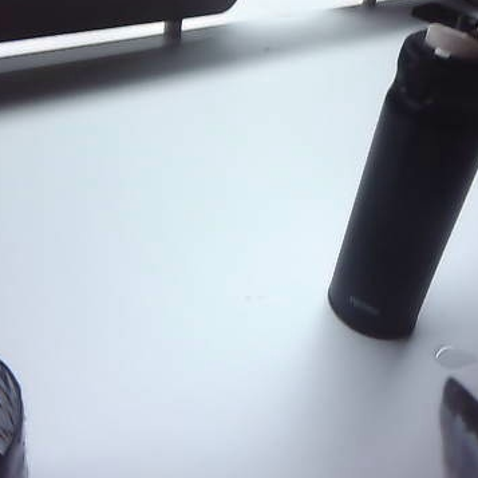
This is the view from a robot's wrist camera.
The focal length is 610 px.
Q1. From this photo, how wide is the thermos?
A1. around 6.1 centimetres

Q2. Compute the depth of the thermos in camera coordinates.
A2. around 36.4 centimetres

